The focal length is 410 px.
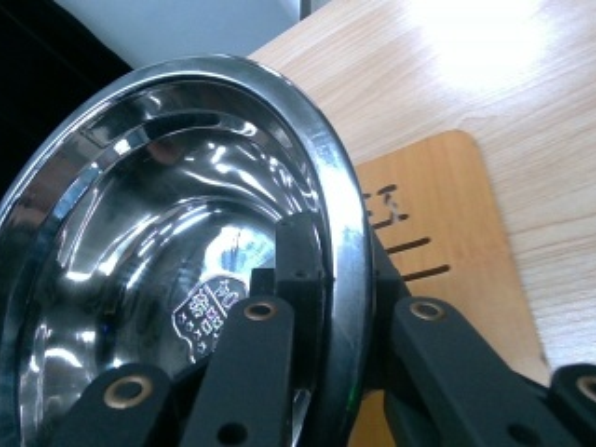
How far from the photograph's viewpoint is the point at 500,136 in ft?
0.605

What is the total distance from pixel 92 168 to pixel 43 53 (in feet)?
4.636

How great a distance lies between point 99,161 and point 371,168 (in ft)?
0.436

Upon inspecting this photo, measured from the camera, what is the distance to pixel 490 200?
168mm

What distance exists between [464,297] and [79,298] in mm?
139

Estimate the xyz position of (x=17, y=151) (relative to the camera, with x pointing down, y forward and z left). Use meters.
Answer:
(-0.226, 1.238, 0.883)

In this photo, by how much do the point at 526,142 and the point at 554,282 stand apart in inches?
2.58

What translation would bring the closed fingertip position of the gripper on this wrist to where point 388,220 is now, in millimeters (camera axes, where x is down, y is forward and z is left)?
(-8, 77, -37)

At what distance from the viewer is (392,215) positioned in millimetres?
191

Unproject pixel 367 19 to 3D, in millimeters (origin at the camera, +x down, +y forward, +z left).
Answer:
(-151, 301, -52)

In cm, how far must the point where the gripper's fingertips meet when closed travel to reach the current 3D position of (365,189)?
10.3

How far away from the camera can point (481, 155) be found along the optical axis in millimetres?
185

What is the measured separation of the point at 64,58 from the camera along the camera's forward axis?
1.287 m

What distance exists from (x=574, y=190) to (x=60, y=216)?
0.612ft

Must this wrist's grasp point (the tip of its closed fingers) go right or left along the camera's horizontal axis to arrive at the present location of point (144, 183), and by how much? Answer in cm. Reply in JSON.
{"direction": "left", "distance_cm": 5.8}

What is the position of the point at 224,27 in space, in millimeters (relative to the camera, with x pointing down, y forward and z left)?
(-767, 1563, 287)

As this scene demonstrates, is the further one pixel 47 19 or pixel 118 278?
pixel 47 19

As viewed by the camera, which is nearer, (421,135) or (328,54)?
(421,135)

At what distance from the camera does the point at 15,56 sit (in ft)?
3.895

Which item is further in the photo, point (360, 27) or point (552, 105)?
point (360, 27)

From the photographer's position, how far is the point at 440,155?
194 millimetres

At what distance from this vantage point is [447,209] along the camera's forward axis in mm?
176

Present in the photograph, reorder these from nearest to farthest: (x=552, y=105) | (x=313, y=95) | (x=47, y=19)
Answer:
1. (x=552, y=105)
2. (x=313, y=95)
3. (x=47, y=19)

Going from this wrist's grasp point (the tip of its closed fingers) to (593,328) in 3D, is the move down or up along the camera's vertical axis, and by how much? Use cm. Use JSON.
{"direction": "down", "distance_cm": 2.7}

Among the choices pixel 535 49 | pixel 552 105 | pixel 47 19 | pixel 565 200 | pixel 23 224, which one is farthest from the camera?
pixel 47 19

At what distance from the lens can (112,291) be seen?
0.140m

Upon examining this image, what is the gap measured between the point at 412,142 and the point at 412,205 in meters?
0.041
